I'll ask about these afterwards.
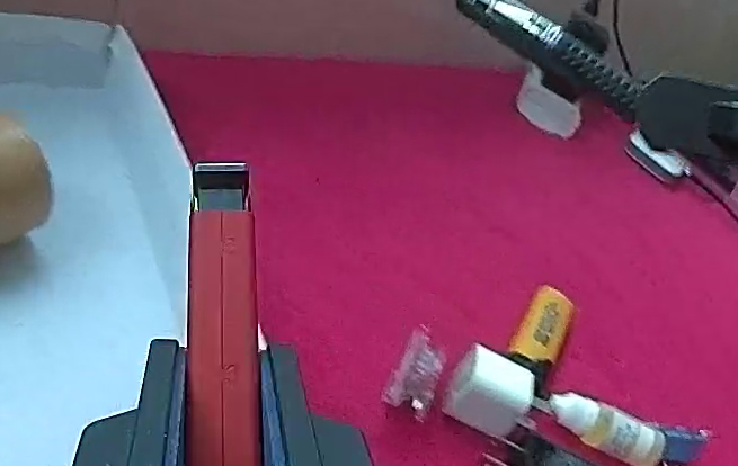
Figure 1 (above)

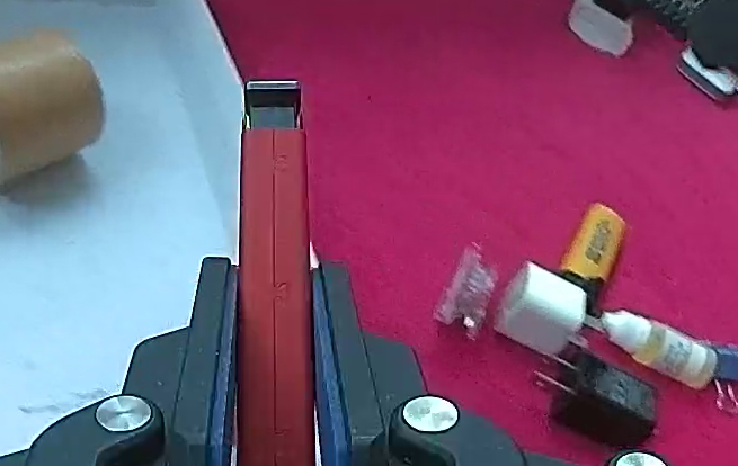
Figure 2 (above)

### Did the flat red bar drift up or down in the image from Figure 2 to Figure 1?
down

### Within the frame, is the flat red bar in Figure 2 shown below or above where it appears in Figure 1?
above

